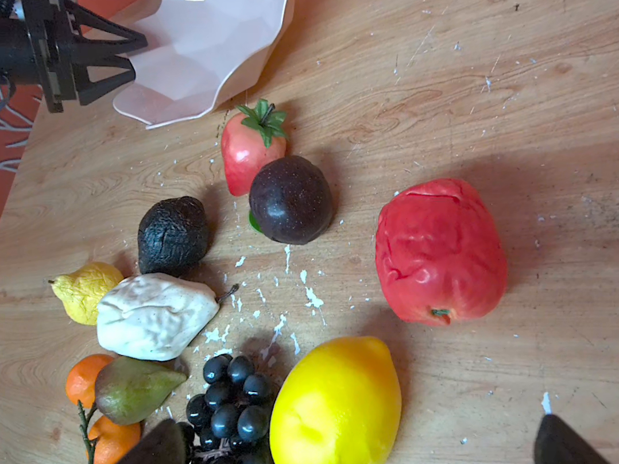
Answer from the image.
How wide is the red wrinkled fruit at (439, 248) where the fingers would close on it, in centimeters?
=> 6.5 centimeters.
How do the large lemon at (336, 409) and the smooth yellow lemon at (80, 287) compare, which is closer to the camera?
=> The large lemon.
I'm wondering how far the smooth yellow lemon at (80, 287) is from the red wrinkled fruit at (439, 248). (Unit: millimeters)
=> 369 millimeters.
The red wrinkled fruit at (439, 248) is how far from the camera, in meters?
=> 0.185 meters.
